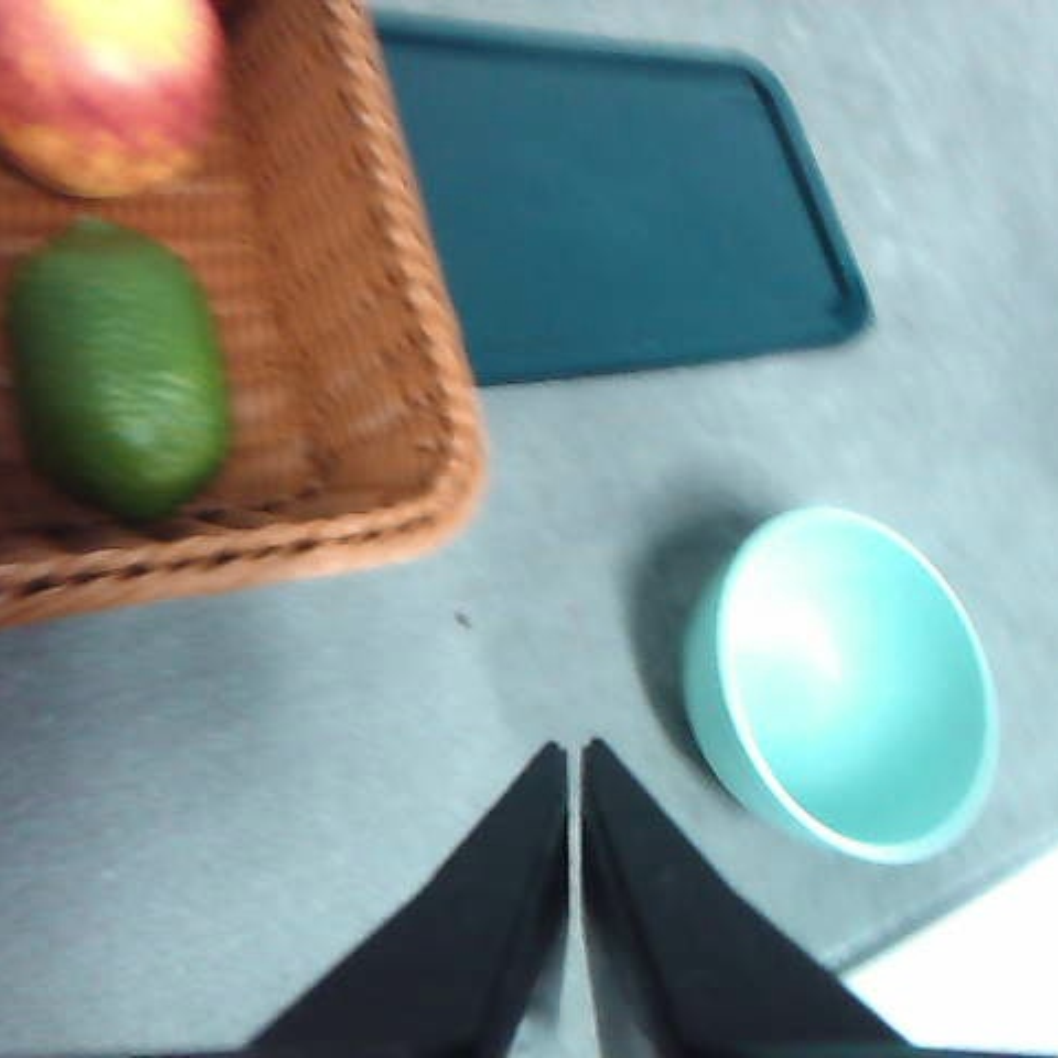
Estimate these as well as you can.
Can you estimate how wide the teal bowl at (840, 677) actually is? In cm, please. 12.0 centimeters
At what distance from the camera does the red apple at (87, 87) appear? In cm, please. 27.0 centimeters
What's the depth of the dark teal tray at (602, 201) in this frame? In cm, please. 44.0 centimeters
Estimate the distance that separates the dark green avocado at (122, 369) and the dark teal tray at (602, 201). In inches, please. 9.8 inches
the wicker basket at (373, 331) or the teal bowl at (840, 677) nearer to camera the wicker basket
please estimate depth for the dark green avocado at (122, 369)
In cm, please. 25.2 centimeters
